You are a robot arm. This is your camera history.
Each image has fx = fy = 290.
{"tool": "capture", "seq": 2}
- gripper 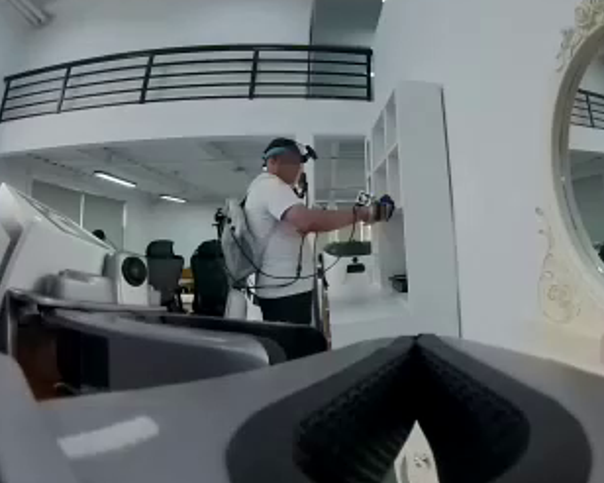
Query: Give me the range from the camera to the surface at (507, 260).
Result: 0.80 metres
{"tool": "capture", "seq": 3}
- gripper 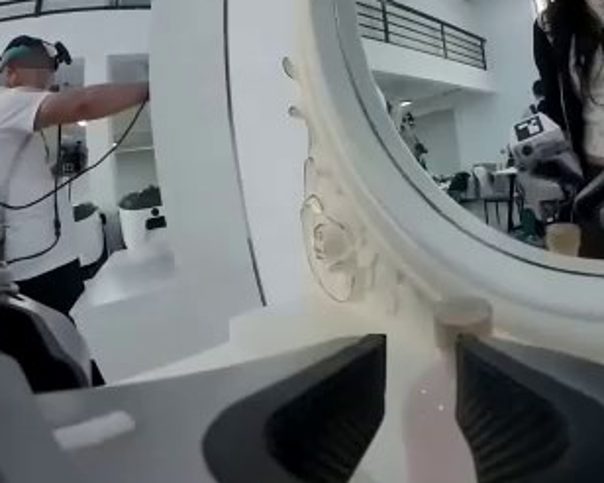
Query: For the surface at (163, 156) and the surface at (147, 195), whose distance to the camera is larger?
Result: the surface at (147, 195)
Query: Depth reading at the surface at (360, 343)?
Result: 0.11 metres
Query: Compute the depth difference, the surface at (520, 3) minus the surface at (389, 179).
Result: 2.63 metres
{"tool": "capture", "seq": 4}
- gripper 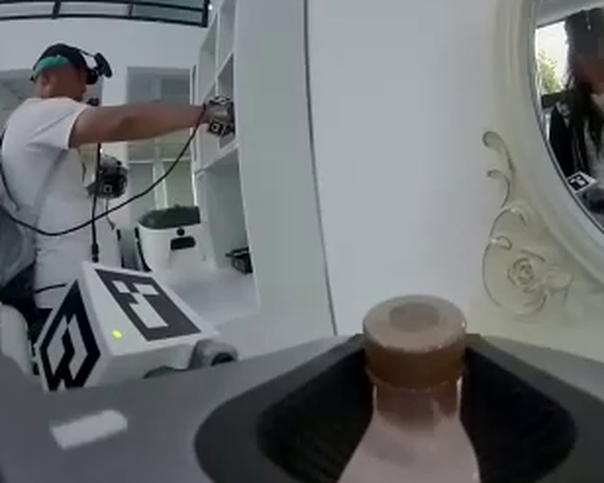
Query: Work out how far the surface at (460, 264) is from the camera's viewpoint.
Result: 0.50 metres
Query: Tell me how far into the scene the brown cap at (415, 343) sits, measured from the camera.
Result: 0.09 metres
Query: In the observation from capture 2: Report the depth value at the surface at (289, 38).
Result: 3.66 metres
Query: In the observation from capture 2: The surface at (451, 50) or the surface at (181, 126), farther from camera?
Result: the surface at (181, 126)
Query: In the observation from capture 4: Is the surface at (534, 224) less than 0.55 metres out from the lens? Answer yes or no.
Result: yes
